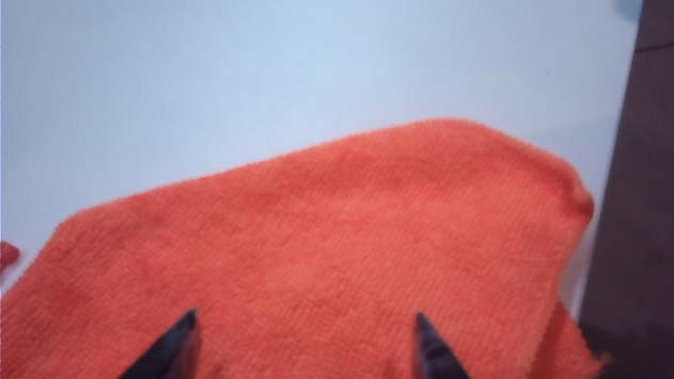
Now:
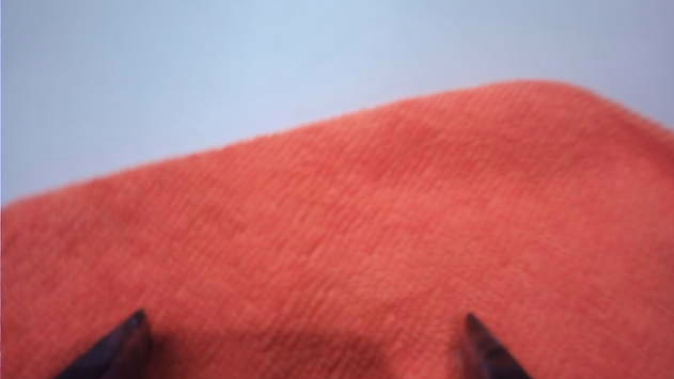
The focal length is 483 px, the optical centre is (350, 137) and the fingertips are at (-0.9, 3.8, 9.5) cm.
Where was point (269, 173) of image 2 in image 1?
[257, 193]
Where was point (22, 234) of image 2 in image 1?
[87, 233]
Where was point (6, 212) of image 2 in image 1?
[75, 218]
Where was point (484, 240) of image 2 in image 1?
[406, 228]
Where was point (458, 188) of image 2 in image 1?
[390, 196]
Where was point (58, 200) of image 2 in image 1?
[110, 210]
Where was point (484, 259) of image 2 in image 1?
[405, 240]
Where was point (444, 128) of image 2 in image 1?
[380, 156]
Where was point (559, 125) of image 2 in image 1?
[459, 149]
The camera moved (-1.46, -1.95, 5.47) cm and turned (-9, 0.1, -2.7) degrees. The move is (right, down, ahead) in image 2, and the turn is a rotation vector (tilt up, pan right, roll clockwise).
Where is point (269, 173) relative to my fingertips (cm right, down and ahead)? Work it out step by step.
Match in image 1: (257, 193)
Lens distortion: small
Without the rotation = (257, 193) rotated by (9, -0.1, 2.7) degrees = (256, 112)
Shift in y = 112 − 173 = -61 px
Pixels from centre = 112 − 137 = -25 px
Depth = (focal length × move down − pixels from centre × move ahead) ÷ shift = (483 × (-1.95) − (-25) × 5.47) ÷ (-61) = (-941.85 − (-136.75)) ÷ (-61) = -805.1 ÷ (-61) = 13.2 cm
Right of the camera = (x − centre x) × depth ÷ focal length = (269 − 350) × 13.2 ÷ 483 = -2.2 cm
Down from the camera = (y − centre y) × depth ÷ focal length = (173 − 137) × 13.2 ÷ 483 = 1.0 cm
From the fingertips = (right, down, depth) − fingertips = (-2.2, 1.0, 13.2) − (-0.9, 3.8, 9.5) = (-1.3, -2.8, 3.7) cm
Between the fingers? no
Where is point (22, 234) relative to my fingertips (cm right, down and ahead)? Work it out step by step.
Match in image 1: (87, 233)
Lens distortion: small
Without the rotation = (87, 233) rotated by (9, -0.1, 2.7) degrees = (88, 144)
Shift in y = 144 − 234 = -90 px
Pixels from centre = 144 − 137 = 7 px
Depth = (focal length × move down − pixels from centre × move ahead) ÷ shift = (483 × (-1.95) − 7 × 5.47) ÷ (-90) = (-941.85 − 38.29) ÷ (-90) = -980.14 ÷ (-90) = 10.9 cm
Right of the camera = (x − centre x) × depth ÷ focal length = (22 − 350) × 10.9 ÷ 483 = -7.4 cm
Down from the camera = (y − centre y) × depth ÷ focal length = (234 − 137) × 10.9 ÷ 483 = 2.2 cm
From the fingertips = (right, down, depth) − fingertips = (-7.4, 2.2, 10.9) − (-0.9, 3.8, 9.5) = (-6.5, -1.6, 1.4) cm
Between the fingers? no
